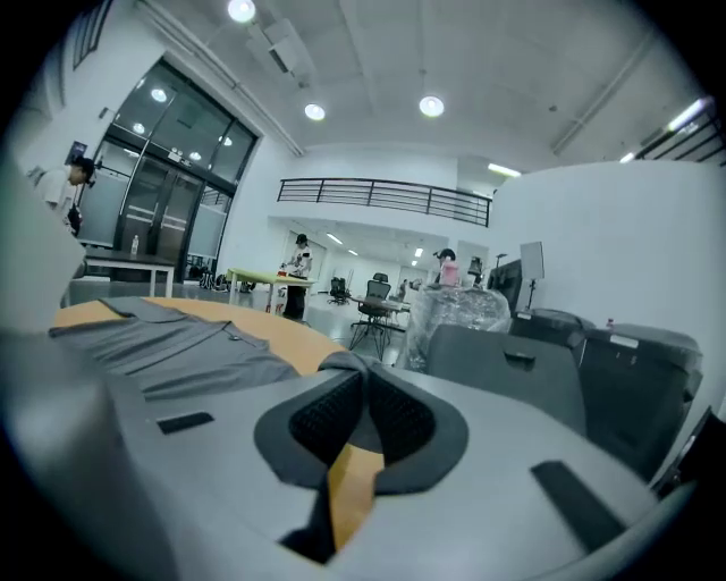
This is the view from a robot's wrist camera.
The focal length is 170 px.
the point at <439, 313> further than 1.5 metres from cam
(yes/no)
no

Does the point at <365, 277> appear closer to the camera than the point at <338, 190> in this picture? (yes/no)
no

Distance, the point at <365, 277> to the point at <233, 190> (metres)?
5.90 metres

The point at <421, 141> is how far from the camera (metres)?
3.77 metres

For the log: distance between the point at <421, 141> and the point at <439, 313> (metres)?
5.13 metres

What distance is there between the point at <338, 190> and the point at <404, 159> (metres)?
2.04 metres

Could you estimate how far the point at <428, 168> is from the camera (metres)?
3.95 metres

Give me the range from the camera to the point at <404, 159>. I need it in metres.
4.10 metres

